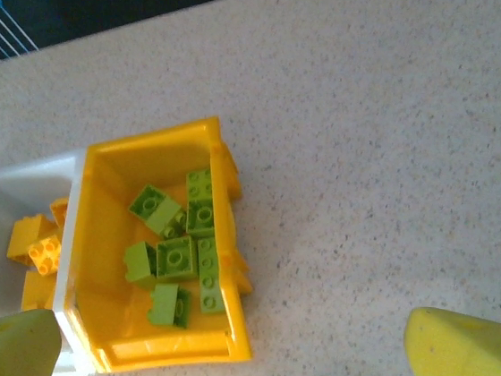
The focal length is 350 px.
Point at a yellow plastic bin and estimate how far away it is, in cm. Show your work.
Pixel: (106, 308)
Opposite edges: (144, 134), (163, 364)
Size in the image = sqrt((163 - 144)**2 + (364 - 134)**2) = 231 px
Actual size ~ 17.9 cm
Depth = focal length * actual size / size in the image = 350 * 17.9 / 231 = 27.1 cm
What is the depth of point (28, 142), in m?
0.453
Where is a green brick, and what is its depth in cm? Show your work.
Pixel: (211, 297)
Opposite edges: (209, 237), (213, 312)
Size in the image = sqrt((213 - 209)**2 + (312 - 237)**2) = 75 px
Actual size ~ 6.2 cm
Depth = focal length * actual size / size in the image = 350 * 6.2 / 75 = 28.9 cm
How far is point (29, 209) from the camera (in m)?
0.367
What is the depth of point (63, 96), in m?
0.477
